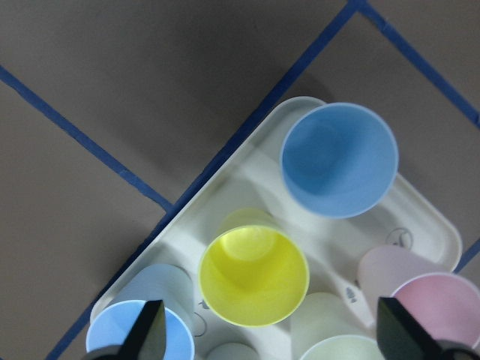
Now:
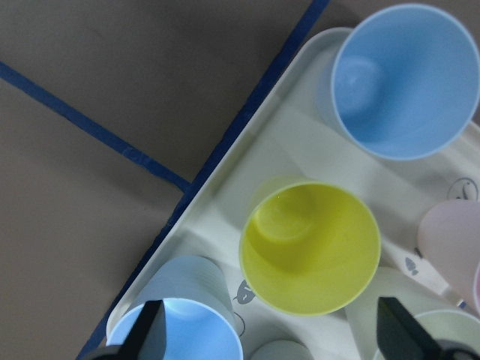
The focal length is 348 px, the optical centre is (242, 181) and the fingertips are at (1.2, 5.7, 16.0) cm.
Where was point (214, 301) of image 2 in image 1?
[176, 306]
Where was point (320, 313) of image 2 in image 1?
[258, 325]
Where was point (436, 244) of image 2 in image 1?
[369, 281]
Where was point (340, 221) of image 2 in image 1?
[287, 255]
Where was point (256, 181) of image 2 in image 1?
[227, 211]
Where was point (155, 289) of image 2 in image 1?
[133, 289]
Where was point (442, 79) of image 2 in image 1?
[374, 157]
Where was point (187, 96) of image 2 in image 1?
[178, 134]
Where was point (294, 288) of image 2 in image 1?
[242, 303]
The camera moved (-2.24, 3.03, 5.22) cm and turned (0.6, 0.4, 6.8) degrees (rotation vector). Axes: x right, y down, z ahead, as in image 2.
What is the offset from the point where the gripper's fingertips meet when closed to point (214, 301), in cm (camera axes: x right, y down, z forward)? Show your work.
Same point in image 1: (176, 306)
Lens distortion: small
Without the rotation = (176, 306) rotated by (-0.6, -0.4, -6.8) degrees = (189, 317)
Disparity in x = 189 - 214 = -25 px
Pixels from centre = 189 - 242 = -53 px
Depth = (focal length * move right - pixels from centre * move ahead) / disparity = (348 * (-2.24) - (-53) * 5.22) / (-25) = (-779.52 - (-276.66)) / (-25) = -502.86 / (-25) = 20.1 cm
Right of the camera = (x - centre x) * depth / focal length = (214 - 242) * 20.1 / 348 = -1.6 cm
Down from the camera = (y - centre y) * depth / focal length = (301 - 181) * 20.1 / 348 = 6.9 cm
Offset = (right, down, depth) - fingertips = (-1.6, 6.9, 20.1) - (1.2, 5.7, 16.0) = (-2.8, 1.2, 4.1) cm
Would closing now pinch that exact spot? no
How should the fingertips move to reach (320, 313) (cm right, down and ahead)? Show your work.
Same point in image 1: (258, 325)
Lens distortion: small
Without the rotation = (258, 325) rotated by (-0.6, -0.4, -6.8) degrees = (273, 326)
Disparity in x = 273 - 320 = -47 px
Pixels from centre = 273 - 242 = 31 px
Depth = (focal length * move right - pixels from centre * move ahead) / disparity = (348 * (-2.24) - 31 * 5.22) / (-47) = (-779.52 - 161.82) / (-47) = -941.34 / (-47) = 20.0 cm
Right of the camera = (x - centre x) * depth / focal length = (320 - 242) * 20.0 / 348 = 4.5 cm
Down from the camera = (y - centre y) * depth / focal length = (313 - 181) * 20.0 / 348 = 7.6 cm
Offset = (right, down, depth) - fingertips = (4.5, 7.6, 20.0) - (1.2, 5.7, 16.0) = (3.3, 1.9, 4.0) cm
Would closing now pinch that exact spot? no
